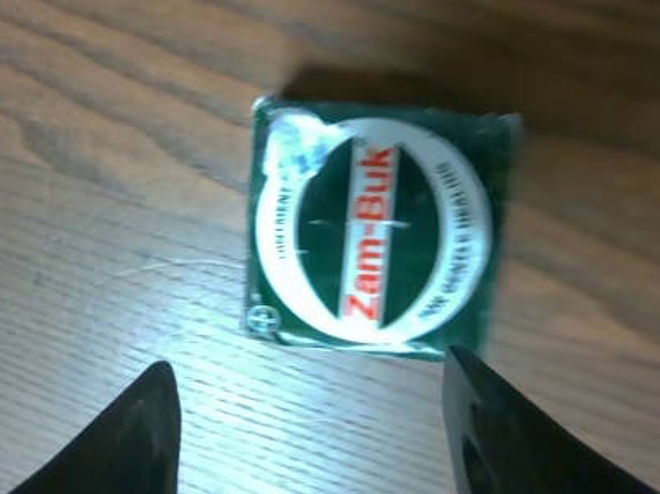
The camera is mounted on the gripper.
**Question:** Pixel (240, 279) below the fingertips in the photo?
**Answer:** No.

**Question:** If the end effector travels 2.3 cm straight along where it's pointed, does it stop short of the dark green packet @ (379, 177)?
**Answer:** Yes

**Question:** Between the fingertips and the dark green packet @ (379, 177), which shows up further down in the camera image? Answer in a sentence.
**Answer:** In the camera image, the fingertips appear further down.

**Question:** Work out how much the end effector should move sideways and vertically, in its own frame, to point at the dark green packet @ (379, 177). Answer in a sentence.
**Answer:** To center the dark green packet @ (379, 177) on the tool axis, the gripper moves 1.9 cm to the right and 2.7 cm up.

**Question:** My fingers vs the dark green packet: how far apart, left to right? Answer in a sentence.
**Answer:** Compared with the fingertips, the dark green packet sits off to the side by 1.9 cm to the right.

